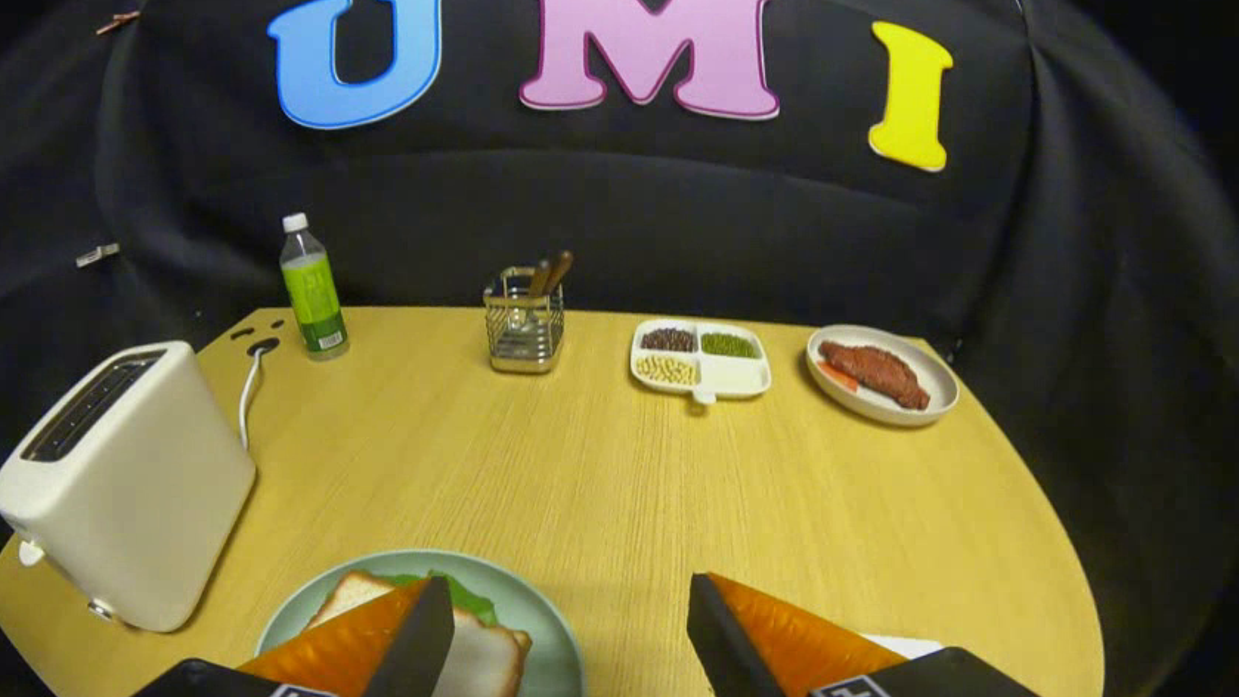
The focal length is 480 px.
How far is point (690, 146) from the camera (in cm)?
55.2
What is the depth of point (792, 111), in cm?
49.7
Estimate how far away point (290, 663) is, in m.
0.08
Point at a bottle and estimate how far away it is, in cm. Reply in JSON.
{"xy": [310, 290], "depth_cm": 53.3}
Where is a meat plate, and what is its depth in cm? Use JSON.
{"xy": [880, 374], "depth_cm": 47.5}
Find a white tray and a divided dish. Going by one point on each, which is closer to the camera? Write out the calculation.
White tray: at (916, 647), depth ~ 22.0 cm
Divided dish: at (699, 359), depth ~ 52.0 cm
Comparison: 22.0 < 52.0
Answer: white tray
